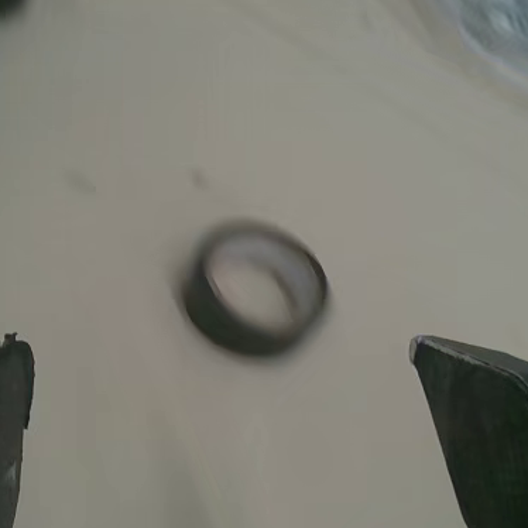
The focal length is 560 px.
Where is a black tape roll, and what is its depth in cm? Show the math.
Pixel: (257, 243)
Endpoints: (192, 264), (321, 316)
Apparent size = √((321 − 192)² + (316 − 264)²) = 139 px
Physical size ≈ 4.9 cm
Depth = focal length × physical size ÷ apparent size = 560 × 4.9 ÷ 139 = 19.7 cm
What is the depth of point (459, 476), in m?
0.085
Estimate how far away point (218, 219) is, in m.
0.223
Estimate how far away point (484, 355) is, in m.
0.082
